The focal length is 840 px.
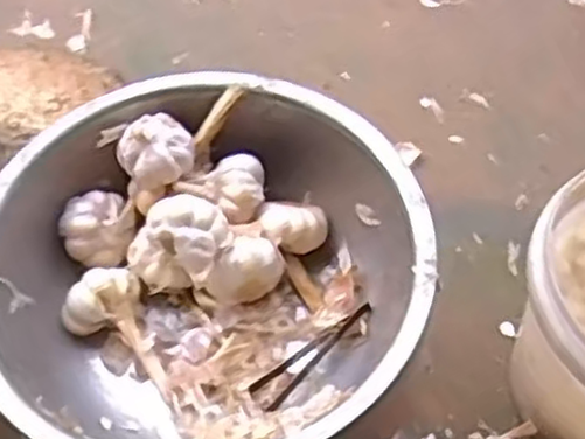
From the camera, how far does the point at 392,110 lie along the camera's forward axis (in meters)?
1.098

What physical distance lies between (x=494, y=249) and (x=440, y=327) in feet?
0.418

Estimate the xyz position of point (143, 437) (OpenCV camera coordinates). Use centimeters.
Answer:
(-10.4, 15.1, 59.0)

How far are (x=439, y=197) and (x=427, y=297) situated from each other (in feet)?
1.686

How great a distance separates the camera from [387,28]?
1.190 meters

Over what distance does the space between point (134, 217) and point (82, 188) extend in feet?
0.150

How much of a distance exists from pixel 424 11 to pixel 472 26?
7.4 cm

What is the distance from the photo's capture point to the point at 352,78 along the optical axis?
1.140 meters

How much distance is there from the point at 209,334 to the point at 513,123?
0.620 metres

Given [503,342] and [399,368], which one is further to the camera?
[503,342]

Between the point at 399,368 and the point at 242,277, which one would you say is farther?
the point at 242,277

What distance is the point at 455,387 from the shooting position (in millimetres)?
902

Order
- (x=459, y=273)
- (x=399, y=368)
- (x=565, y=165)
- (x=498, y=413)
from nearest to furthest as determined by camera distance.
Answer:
(x=399, y=368), (x=498, y=413), (x=459, y=273), (x=565, y=165)

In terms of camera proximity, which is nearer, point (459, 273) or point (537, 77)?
point (459, 273)

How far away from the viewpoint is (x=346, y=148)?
2.053 feet

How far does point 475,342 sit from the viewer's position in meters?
0.929

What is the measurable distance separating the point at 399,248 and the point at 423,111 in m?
0.534

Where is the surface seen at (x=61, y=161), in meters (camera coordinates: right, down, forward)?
(-0.173, -0.043, 0.638)

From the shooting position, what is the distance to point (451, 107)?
3.608 ft

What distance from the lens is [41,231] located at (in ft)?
2.074

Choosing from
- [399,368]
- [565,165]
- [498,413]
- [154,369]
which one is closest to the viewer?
[399,368]

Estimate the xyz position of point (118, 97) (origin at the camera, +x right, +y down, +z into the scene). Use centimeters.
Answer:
(-13.2, -9.3, 64.8)

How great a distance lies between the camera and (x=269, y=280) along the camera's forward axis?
2.060 ft
